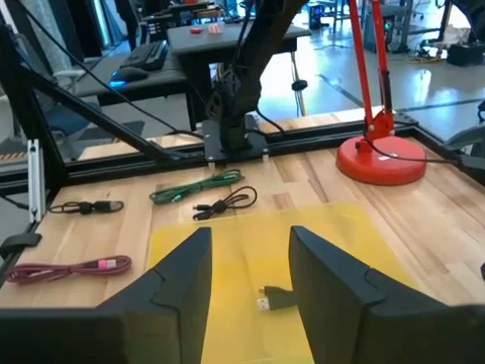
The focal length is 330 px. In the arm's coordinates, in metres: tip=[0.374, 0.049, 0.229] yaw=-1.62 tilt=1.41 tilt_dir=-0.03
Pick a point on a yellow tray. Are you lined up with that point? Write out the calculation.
Yellow tray: pixel (345, 228)
Going straight down, the gripper lands: below the image
Offset right in the image ≈ 0.123 m
Offset up in the image ≈ 0.247 m
Image right, in the arm's axes = (cos(yaw), sin(yaw)) = (cos(-1.62), sin(-1.62)) = (-0.049, -0.999)
Image up, in the arm's axes = (-sin(yaw), cos(yaw)) = (0.999, -0.049)
Move = offset right · image right + offset up · image up = 0.123 · (-0.049, -0.999) + 0.247 · (0.999, -0.049) = (0.241, -0.135) m
Target = tip + move = (0.374, 0.049) + (0.241, -0.135) = (0.615, -0.086) m
Length of the move = √(0.241² + (-0.135)²) = 0.276 m
Lined up (within 0.02 m)? 0.276 ≥ 0.02, so no
